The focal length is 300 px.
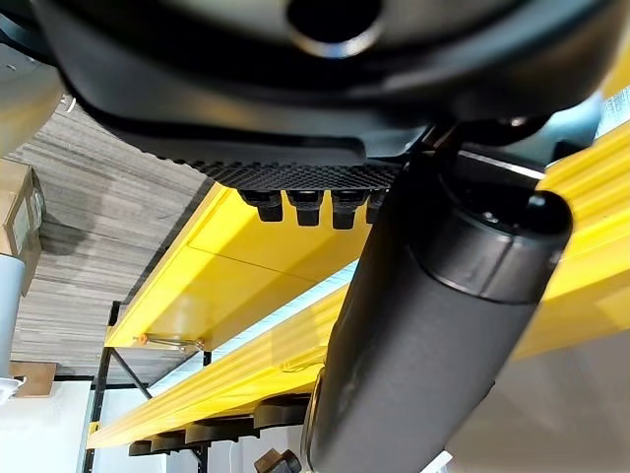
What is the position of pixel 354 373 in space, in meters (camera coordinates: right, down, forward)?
(0.008, 0.040, 0.093)

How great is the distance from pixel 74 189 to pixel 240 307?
56.1cm

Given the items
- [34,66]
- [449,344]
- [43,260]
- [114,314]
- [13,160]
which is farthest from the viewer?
[114,314]

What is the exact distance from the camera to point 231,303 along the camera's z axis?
0.981 meters

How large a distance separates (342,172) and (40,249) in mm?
1215

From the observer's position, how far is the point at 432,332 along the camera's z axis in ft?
0.236

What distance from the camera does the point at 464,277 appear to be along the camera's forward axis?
6.2 centimetres

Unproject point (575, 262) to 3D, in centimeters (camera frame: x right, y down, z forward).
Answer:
(14.3, 0.9, 17.1)

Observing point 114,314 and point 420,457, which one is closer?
point 420,457

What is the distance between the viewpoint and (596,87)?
0.153 feet

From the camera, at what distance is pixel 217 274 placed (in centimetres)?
82.6

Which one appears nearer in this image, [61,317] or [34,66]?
[34,66]

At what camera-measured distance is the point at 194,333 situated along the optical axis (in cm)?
115.2

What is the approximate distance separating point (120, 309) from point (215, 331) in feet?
1.507

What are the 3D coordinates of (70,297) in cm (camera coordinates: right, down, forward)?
(-99.2, 19.1, 113.8)

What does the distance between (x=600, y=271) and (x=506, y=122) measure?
20.3 cm

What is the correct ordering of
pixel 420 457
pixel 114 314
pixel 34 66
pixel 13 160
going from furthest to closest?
1. pixel 114 314
2. pixel 13 160
3. pixel 34 66
4. pixel 420 457

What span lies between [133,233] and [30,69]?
0.769m

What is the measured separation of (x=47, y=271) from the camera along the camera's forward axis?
998mm

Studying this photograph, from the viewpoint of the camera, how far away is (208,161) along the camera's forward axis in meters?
0.064

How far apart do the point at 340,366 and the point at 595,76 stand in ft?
0.306

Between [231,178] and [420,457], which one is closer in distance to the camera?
[231,178]

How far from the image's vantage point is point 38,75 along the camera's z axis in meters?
0.245
